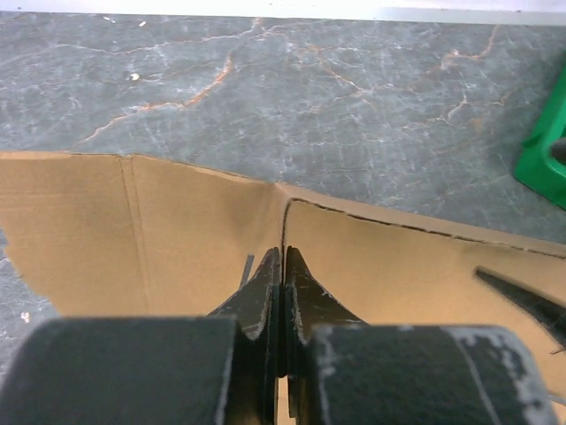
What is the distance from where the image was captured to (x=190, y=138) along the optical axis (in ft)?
1.20

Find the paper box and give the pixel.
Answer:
(133,222)

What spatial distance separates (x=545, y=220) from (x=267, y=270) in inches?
15.79

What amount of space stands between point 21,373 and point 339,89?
405 millimetres

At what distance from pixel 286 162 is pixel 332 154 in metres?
0.05

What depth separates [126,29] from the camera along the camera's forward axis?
1.266 feet

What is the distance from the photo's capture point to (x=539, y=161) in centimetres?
34.5

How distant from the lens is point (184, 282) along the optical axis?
30.5cm

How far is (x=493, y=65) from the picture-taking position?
0.42 m

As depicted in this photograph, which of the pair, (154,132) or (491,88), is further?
(491,88)

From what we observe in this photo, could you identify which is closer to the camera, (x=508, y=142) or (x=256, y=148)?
(x=256, y=148)

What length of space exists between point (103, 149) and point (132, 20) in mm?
156

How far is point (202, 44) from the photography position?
1.283ft

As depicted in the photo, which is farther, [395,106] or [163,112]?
[395,106]

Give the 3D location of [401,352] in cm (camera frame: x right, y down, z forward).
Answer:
(1.0, 1.3, 3.2)

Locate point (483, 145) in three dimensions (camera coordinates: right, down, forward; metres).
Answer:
(0.226, -0.079, 0.399)

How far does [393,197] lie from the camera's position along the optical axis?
37.5 cm

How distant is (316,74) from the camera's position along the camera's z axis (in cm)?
39.7
